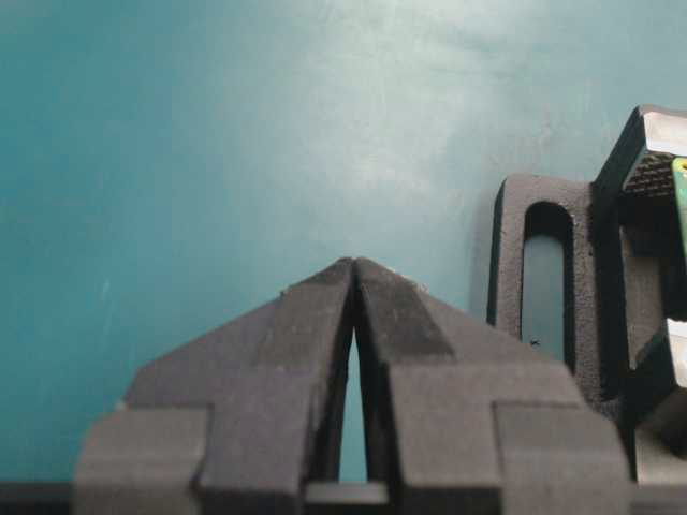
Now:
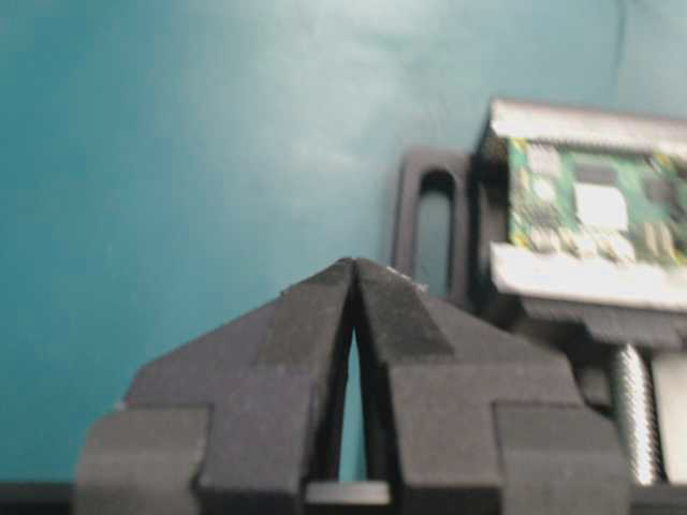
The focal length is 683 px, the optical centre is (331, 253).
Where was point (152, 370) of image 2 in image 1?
on the gripper
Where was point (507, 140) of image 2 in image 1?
[670, 164]
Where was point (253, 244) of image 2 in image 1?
hidden
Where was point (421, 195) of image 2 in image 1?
[525, 238]
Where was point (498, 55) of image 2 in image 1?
[616, 68]
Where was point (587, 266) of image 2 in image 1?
out of view
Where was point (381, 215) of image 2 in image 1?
[469, 260]
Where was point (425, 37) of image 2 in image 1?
[522, 42]
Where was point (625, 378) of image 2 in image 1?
out of view
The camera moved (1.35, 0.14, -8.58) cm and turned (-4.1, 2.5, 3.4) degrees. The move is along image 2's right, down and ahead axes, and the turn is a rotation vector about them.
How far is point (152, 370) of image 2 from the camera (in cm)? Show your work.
In image 1: it moves with the camera, so can't triangulate
Depth by eye: about 8.5 cm
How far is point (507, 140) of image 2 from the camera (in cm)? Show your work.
In image 1: (670, 164)
Lens distortion: small
Corrected for the turn = (670, 164) rotated by (4.1, -2.5, -3.4) degrees = (630, 97)
Disparity in x = 630 - 507 = 123 px
Pixels from centre = 630 - 331 = 299 px
Depth = (focal length * move right - pixels from centre * move ahead) / disparity = (683 * 1.35 - 299 * (-8.58)) / 123 = (922.05 - (-2565.42)) / 123 = 3487.47 / 123 = 28.4 cm
